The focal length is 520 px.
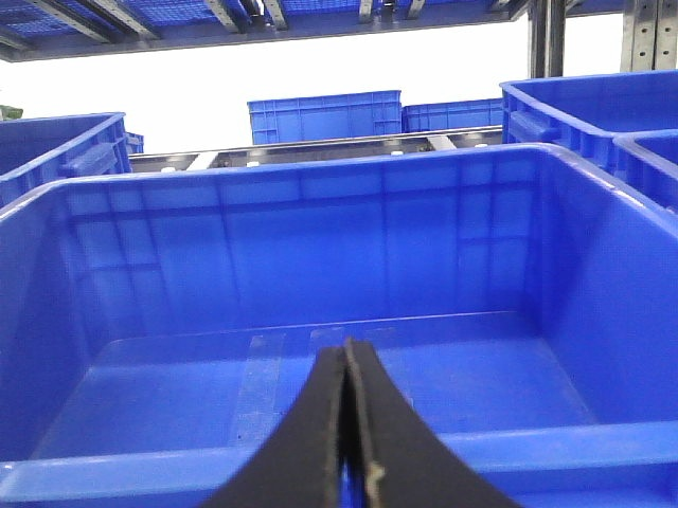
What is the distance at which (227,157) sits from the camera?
110.9 cm

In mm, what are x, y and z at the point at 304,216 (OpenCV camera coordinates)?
(-27, -22, 451)

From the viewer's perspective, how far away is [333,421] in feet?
0.27

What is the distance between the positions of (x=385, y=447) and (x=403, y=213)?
1.268 ft

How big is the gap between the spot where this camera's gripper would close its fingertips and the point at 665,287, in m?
0.24

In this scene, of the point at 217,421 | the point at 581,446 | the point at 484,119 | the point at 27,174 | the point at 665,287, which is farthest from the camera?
the point at 484,119

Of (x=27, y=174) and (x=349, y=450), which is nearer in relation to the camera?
(x=349, y=450)

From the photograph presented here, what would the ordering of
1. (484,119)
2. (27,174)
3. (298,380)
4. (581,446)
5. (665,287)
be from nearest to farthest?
(581,446) < (665,287) < (298,380) < (27,174) < (484,119)

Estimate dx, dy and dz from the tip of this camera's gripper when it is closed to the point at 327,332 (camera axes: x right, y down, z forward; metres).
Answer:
(-0.010, 0.053, 0.369)

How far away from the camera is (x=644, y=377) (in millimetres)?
307

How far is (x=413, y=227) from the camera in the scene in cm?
45.9

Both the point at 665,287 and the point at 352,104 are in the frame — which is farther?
the point at 352,104

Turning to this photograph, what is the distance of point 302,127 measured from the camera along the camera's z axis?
148.2 cm

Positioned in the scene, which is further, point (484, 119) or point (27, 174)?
point (484, 119)

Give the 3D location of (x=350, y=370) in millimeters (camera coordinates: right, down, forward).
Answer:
(3, 24, 98)

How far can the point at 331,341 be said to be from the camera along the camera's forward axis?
47.6 cm

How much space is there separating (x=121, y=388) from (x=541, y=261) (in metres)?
0.37

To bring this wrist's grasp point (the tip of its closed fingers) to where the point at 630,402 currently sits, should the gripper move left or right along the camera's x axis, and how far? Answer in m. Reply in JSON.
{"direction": "right", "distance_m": 0.179}

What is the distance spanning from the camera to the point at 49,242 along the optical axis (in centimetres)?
42.2

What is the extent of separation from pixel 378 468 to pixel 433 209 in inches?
15.59

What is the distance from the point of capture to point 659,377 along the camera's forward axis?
294 millimetres

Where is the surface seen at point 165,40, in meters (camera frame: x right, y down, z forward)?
(-0.645, -0.765, 1.996)

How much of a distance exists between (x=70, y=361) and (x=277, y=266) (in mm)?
188

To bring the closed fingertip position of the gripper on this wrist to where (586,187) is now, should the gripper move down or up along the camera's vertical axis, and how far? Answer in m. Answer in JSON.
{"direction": "up", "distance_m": 0.070}

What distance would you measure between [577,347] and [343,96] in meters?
1.19

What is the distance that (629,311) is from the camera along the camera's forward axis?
320 millimetres

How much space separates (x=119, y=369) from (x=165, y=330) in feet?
0.18
